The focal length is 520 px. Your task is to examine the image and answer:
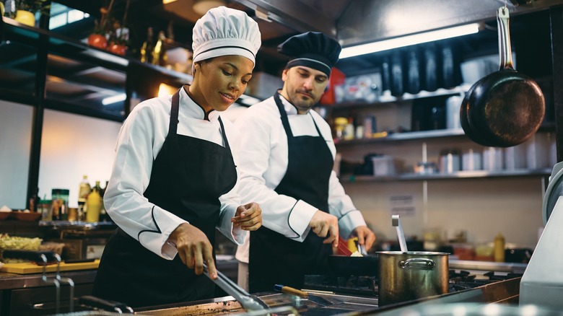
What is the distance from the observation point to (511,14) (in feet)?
9.75

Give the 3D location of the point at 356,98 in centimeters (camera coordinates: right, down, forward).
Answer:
(72, -57, 498)

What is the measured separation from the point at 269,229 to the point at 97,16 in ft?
8.00

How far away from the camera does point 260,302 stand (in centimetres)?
116

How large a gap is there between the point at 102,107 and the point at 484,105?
279 centimetres

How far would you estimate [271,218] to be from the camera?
6.82 ft

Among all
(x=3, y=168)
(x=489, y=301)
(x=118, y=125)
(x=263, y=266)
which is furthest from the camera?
(x=118, y=125)

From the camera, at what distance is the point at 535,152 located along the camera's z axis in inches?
160

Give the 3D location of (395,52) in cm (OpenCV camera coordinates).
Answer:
(103, -95, 463)

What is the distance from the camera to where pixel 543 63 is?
412 centimetres

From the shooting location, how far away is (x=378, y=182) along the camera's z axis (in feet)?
17.0

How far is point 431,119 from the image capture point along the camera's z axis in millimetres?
4617

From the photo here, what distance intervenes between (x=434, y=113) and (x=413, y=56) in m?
0.54

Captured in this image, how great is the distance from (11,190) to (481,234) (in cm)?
374

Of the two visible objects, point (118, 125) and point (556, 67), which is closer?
point (556, 67)

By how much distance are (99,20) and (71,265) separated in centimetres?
186

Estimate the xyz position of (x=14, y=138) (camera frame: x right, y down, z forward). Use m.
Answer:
(-1.75, -0.13, 3.38)

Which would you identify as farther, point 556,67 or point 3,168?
point 3,168

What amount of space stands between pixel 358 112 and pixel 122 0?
262cm

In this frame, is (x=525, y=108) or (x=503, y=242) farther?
(x=503, y=242)

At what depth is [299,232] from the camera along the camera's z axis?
2035mm

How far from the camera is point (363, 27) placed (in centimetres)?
317

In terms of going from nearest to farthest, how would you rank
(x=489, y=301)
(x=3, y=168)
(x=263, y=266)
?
(x=489, y=301) → (x=263, y=266) → (x=3, y=168)
